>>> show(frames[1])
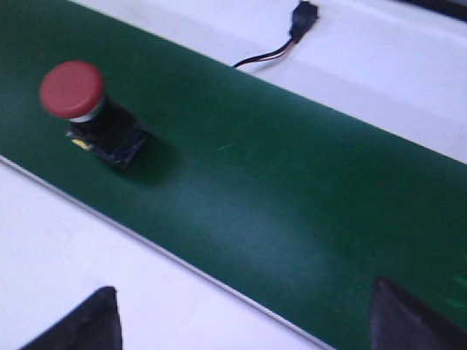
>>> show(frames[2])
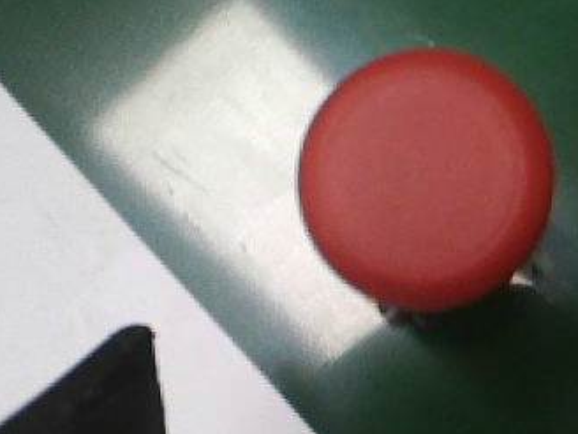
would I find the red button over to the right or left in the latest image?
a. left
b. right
b. right
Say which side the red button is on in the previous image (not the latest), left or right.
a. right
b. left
b. left
